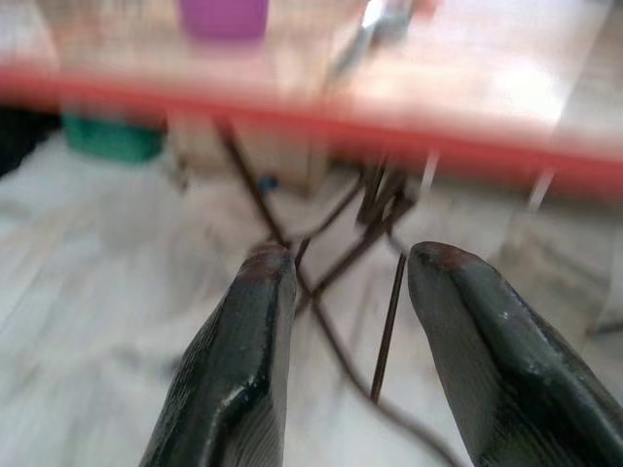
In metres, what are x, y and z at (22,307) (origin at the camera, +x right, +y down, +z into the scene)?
(-0.750, 0.205, 1.023)

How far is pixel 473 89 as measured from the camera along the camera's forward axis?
0.174 m

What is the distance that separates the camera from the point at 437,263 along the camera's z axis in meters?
0.083

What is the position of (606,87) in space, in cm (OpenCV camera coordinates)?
(14.0, -6.7, 18.3)

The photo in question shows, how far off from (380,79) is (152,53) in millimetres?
120

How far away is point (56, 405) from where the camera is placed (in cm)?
82.5

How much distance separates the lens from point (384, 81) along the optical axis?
0.589 feet

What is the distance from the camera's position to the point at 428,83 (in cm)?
17.9

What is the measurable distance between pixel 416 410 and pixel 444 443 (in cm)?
7.9

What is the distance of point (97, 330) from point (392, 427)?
732 mm

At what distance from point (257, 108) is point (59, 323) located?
3.405 feet

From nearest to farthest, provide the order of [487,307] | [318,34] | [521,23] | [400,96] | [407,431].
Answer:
1. [487,307]
2. [400,96]
3. [318,34]
4. [521,23]
5. [407,431]

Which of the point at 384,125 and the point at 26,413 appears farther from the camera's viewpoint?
the point at 26,413

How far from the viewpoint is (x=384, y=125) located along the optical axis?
0.597 feet

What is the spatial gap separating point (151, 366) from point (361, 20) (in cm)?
86.5

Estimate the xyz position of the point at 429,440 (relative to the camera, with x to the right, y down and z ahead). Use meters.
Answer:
(0.241, 0.422, 0.781)

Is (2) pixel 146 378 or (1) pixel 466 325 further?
(2) pixel 146 378

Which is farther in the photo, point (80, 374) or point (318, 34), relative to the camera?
point (80, 374)

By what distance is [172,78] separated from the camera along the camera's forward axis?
0.662ft

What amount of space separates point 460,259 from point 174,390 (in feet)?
0.192

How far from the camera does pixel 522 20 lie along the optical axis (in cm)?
31.1

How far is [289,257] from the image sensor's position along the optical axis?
0.094m

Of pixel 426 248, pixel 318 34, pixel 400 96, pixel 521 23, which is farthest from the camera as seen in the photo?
pixel 521 23
